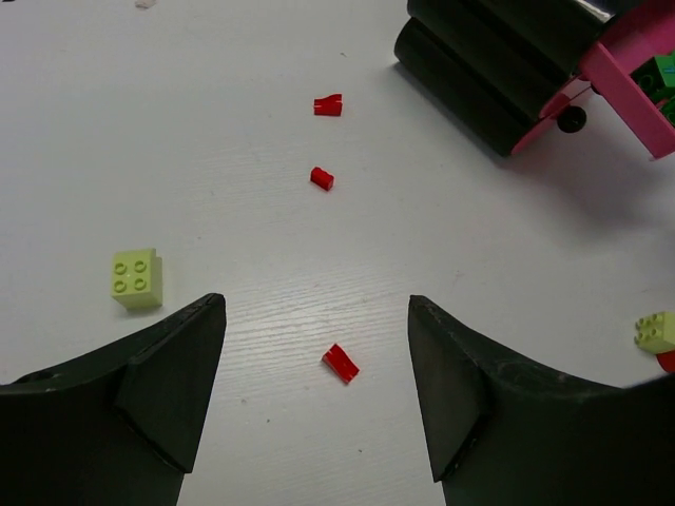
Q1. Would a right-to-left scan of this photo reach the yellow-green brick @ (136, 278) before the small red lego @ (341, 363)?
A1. No.

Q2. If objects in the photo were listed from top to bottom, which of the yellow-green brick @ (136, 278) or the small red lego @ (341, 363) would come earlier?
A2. The yellow-green brick.

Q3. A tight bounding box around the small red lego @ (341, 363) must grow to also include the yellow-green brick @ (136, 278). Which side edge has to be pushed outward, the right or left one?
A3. Left.

